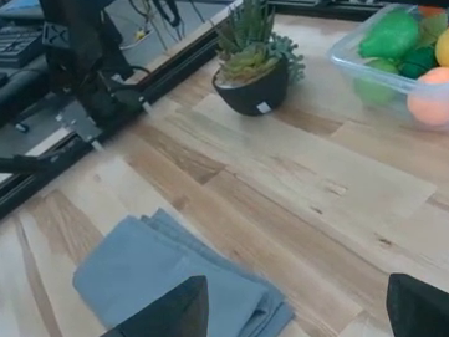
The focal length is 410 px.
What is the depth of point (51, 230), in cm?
56.5
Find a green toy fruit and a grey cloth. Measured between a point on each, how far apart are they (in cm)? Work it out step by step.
Green toy fruit: at (389, 39), depth ≈ 42.8 cm
Grey cloth: at (149, 255), depth ≈ 42.1 cm
Offset in the image plane ≈ 34.2 cm
Depth offset = 42.8 - 42.1 = 0.7 cm
Straight-line distance = sqrt(offset in the image plane^2 + depth offset^2) = sqrt(34.2^2 + 0.7^2) = 34.2 cm
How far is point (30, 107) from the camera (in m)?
0.954
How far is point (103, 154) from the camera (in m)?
0.659
